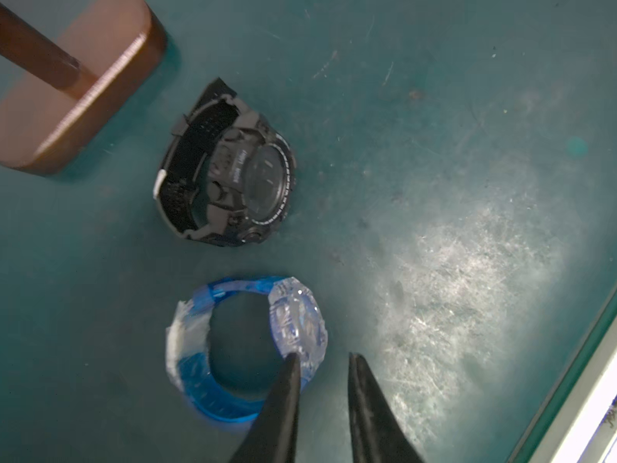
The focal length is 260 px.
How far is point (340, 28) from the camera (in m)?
0.161
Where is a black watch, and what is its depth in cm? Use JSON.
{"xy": [227, 139], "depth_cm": 11.0}
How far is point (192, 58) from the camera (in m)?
0.165
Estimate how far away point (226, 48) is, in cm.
16.4
